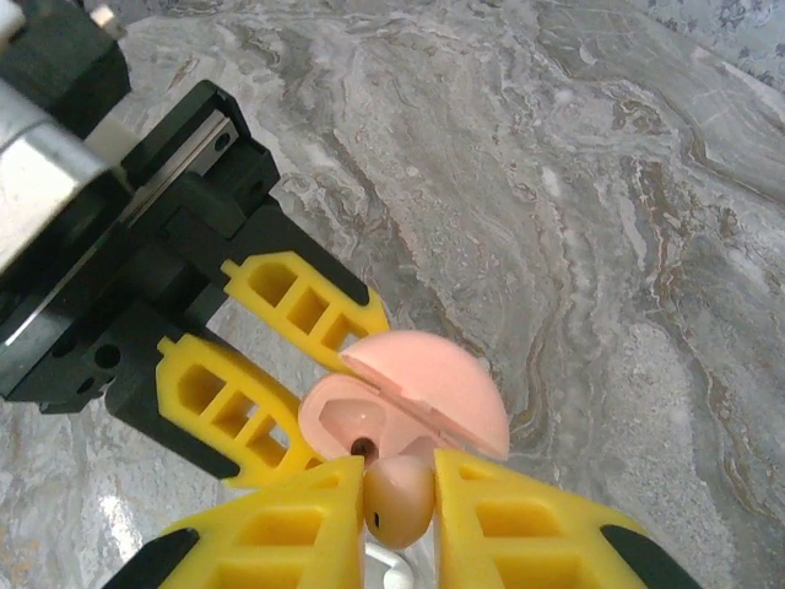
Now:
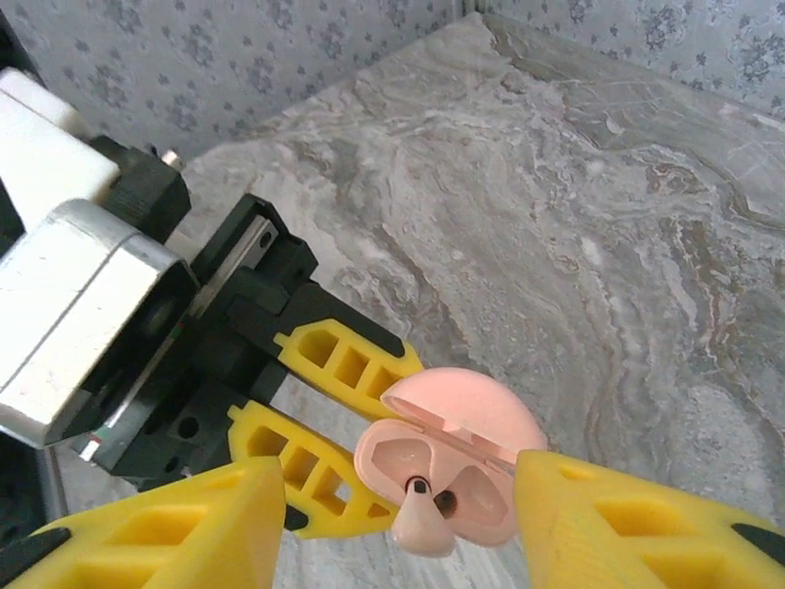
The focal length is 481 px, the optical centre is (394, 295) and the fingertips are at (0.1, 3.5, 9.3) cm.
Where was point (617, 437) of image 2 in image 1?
[558, 368]
